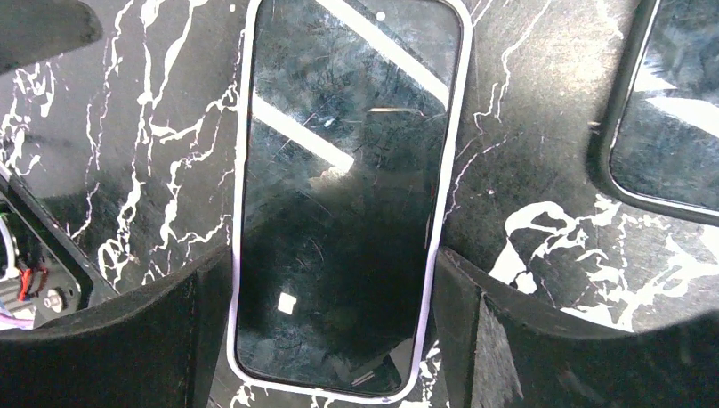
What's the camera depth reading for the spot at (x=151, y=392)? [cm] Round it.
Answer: 8 centimetres.
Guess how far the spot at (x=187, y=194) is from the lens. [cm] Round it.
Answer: 22 centimetres.
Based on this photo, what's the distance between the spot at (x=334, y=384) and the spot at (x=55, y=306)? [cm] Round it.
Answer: 28 centimetres.
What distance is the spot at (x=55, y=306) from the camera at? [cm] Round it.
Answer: 30 centimetres.
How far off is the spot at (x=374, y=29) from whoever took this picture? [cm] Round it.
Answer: 13 centimetres.
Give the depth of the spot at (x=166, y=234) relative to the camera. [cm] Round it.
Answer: 23 centimetres.
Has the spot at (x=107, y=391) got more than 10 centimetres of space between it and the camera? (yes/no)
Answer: No.
